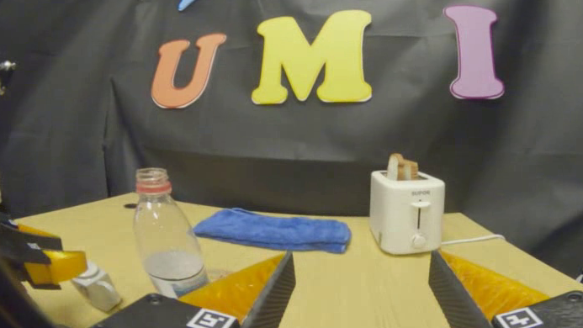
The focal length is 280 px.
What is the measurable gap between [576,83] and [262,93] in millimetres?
925

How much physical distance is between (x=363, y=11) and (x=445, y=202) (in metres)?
0.675

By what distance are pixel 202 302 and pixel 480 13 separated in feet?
2.787

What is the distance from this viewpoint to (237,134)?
0.814 meters

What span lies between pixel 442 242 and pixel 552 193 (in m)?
0.372

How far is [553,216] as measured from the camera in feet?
1.465

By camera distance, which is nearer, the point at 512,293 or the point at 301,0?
the point at 512,293

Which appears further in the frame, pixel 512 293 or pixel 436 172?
pixel 436 172

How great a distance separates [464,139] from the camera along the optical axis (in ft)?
1.892

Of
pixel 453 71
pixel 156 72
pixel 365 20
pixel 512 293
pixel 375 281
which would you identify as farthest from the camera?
pixel 156 72

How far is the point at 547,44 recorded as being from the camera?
1.354ft

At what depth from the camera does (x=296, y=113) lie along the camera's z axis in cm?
74.3

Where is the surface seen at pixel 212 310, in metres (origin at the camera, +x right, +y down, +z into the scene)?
(-0.033, 0.061, 0.083)

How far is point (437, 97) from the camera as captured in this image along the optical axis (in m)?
0.584

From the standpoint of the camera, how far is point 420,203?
0.421m

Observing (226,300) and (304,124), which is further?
(304,124)

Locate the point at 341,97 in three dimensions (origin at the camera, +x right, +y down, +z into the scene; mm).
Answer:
(131, -202, 691)

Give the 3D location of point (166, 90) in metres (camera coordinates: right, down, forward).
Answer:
(-0.512, -0.301, 0.953)

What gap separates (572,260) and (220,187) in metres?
1.133

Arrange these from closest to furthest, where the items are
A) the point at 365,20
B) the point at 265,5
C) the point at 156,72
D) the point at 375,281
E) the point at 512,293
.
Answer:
1. the point at 512,293
2. the point at 375,281
3. the point at 365,20
4. the point at 265,5
5. the point at 156,72

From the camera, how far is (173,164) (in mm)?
926

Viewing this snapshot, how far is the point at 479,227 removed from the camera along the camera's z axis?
0.516 m

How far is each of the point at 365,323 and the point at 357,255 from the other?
223 millimetres
